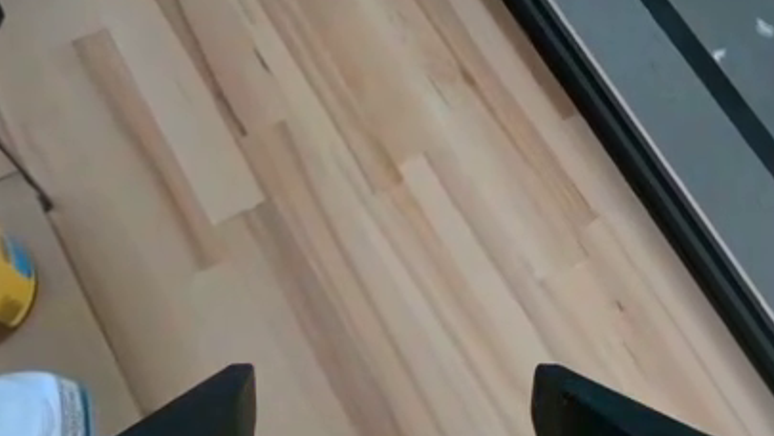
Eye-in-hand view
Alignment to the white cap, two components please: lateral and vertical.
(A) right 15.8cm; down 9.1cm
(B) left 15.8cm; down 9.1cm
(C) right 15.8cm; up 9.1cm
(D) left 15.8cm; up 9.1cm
B
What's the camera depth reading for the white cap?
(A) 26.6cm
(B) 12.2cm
A
